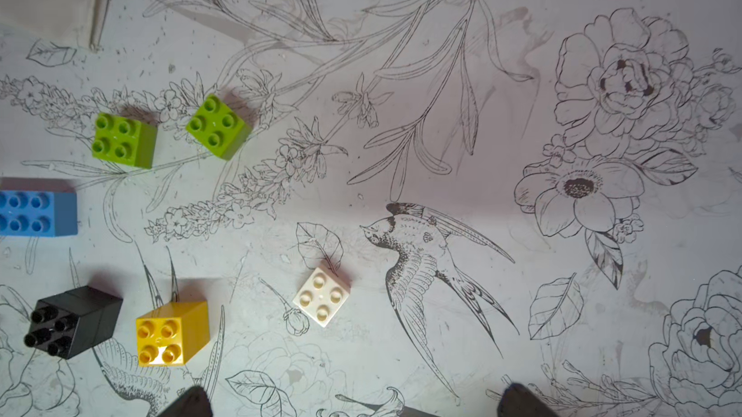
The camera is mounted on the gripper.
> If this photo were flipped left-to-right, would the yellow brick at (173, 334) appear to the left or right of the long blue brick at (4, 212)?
left
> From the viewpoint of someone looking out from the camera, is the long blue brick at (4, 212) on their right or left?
left
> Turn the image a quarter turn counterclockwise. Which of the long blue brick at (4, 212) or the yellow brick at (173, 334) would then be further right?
the yellow brick
